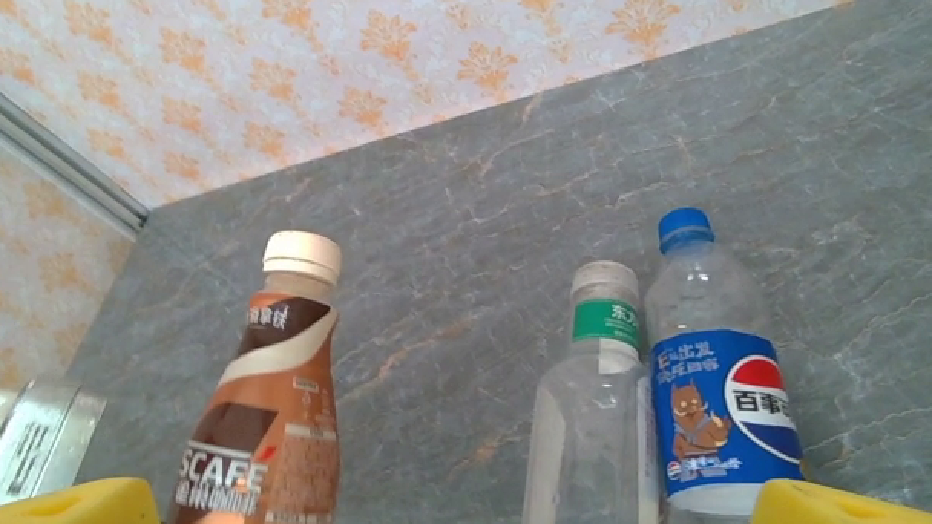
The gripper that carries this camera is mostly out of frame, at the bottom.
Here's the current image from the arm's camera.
What's the remaining forward stroke to the blue Pepsi label? Roughly is fine.
14 centimeters.
Which way is the cream cap at (295, 252) from the gripper, left or right?
Left.
Teleop check — nudging the hand 26 centimeters forward, would it still be short of the cream cap at (295, 252)?
No.
Which way is the blue Pepsi label, left or right of the gripper jaws?
Right.
